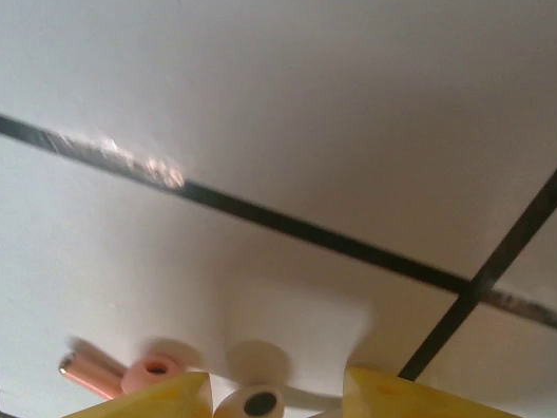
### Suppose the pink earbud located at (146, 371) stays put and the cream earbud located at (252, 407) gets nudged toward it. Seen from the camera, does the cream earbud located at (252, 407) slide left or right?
Left

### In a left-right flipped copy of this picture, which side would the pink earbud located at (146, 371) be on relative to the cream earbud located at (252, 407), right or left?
Right

